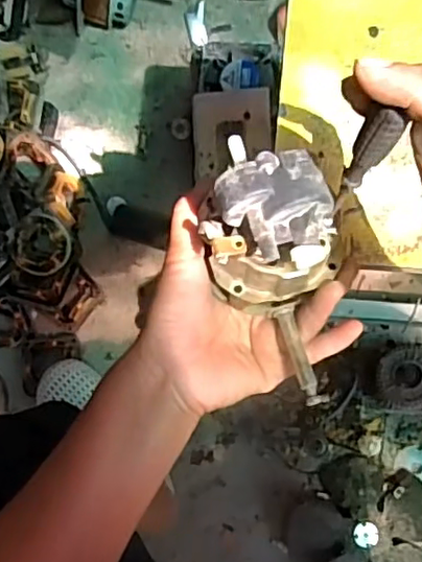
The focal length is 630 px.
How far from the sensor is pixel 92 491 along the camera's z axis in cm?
34.4

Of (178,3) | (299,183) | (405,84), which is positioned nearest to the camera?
(405,84)

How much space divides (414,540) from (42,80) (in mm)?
831

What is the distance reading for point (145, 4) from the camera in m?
0.990

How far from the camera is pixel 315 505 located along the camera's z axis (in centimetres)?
78.7

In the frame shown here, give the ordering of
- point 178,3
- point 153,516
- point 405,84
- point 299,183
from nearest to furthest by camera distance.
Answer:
point 405,84 → point 299,183 → point 153,516 → point 178,3

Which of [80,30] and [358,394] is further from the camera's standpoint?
[80,30]

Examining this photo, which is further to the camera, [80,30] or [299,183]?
[80,30]

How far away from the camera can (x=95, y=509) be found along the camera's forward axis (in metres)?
0.343

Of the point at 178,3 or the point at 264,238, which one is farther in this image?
the point at 178,3

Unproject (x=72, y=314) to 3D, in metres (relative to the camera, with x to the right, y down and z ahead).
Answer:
(-0.193, 0.052, 0.890)

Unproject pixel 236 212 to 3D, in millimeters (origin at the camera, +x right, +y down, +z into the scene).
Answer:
(13, -32, 321)

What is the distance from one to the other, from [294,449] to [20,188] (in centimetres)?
53.2

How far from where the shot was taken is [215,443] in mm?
852

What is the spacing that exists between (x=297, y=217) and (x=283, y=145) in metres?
0.165

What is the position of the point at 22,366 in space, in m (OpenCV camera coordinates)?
(-0.265, 0.124, 0.889)

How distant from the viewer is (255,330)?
399 mm

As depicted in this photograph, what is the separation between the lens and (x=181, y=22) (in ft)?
3.207

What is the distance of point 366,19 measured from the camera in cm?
47.0

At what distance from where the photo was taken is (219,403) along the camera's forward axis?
36.9 centimetres

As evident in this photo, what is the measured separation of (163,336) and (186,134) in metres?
0.627

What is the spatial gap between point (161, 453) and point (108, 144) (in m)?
0.682

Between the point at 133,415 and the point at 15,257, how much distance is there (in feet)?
1.804
